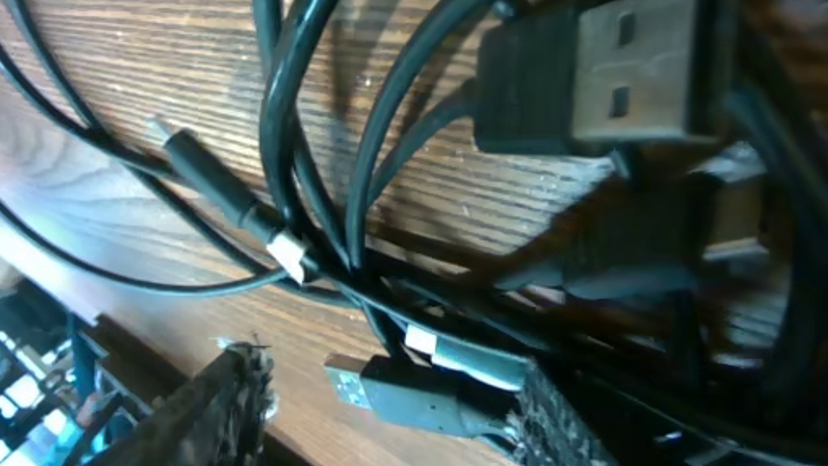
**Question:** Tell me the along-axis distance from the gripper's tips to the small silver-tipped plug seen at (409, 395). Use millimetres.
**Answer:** 21 mm

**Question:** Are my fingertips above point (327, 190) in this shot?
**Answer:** no

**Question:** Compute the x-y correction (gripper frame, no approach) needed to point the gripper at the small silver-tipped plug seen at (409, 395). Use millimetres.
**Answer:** 2 mm right, 27 mm down

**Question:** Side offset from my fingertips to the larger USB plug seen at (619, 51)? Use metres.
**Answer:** 0.023 m right

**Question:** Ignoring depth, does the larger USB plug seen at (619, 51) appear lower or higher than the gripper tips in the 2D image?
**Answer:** higher

